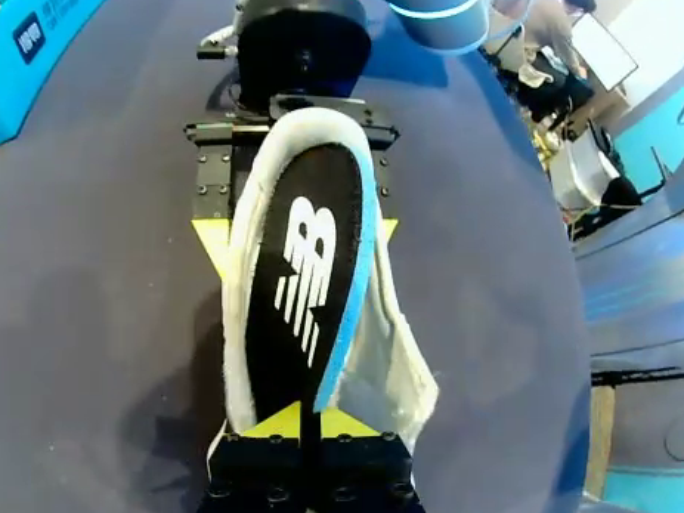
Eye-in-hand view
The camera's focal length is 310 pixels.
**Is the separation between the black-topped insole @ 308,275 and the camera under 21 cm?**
Yes

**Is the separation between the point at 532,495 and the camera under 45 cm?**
Yes

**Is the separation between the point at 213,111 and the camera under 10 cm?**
No

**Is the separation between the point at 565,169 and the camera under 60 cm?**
No

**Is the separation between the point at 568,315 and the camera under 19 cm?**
No

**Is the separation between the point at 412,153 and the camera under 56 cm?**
Yes

